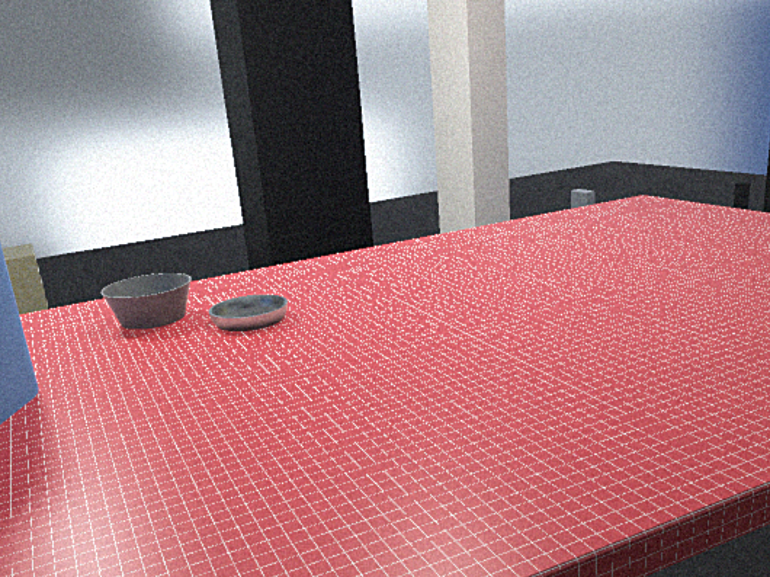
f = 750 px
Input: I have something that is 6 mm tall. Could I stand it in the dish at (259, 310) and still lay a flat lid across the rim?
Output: Yes.
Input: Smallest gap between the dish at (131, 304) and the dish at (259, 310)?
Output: 36 mm.
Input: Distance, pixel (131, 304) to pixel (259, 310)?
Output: 134 mm.
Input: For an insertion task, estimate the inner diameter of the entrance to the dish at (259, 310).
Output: 78 mm.
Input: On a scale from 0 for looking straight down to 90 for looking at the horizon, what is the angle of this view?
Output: 74 degrees.
